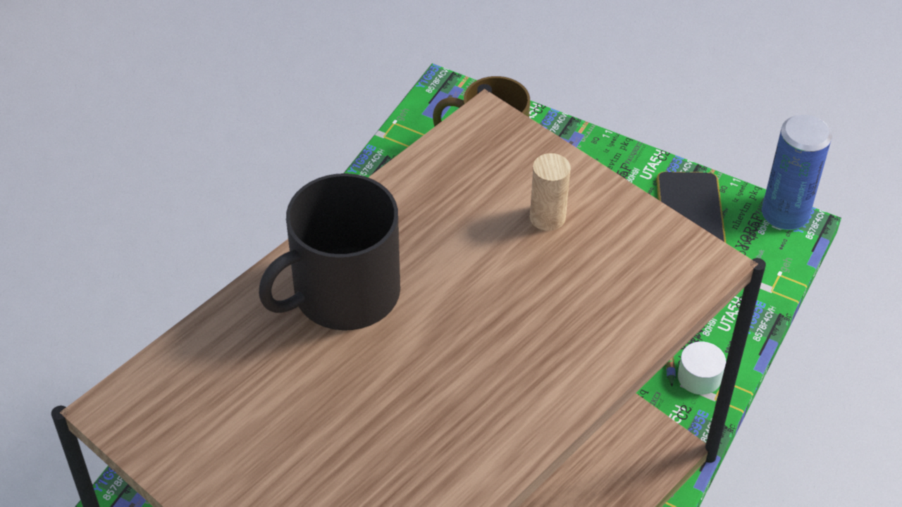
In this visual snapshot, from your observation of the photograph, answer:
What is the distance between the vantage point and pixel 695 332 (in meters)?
1.239

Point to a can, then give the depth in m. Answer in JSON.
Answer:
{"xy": [796, 172], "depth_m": 1.611}

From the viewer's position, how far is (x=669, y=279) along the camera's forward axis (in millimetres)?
1257

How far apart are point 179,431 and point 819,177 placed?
794 mm

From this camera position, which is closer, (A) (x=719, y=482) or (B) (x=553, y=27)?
(A) (x=719, y=482)

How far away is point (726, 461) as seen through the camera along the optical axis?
2.502 m

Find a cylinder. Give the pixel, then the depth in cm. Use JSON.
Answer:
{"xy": [701, 367], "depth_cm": 152.8}

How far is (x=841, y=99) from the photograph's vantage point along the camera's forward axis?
120.03 inches

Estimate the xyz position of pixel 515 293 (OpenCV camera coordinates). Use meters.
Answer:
(0.053, 0.033, 1.246)

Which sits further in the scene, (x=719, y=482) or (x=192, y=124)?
(x=192, y=124)

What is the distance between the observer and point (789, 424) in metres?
2.549

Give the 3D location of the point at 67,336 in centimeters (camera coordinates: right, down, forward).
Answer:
(-66.7, 14.4, 265.7)

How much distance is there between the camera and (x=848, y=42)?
3157mm

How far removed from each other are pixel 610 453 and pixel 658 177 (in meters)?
0.382

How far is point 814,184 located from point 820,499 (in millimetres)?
971

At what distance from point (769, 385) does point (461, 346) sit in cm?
149.5

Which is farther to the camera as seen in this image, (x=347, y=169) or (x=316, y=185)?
(x=347, y=169)

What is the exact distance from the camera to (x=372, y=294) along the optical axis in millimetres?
1196

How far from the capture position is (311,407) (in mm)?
1173
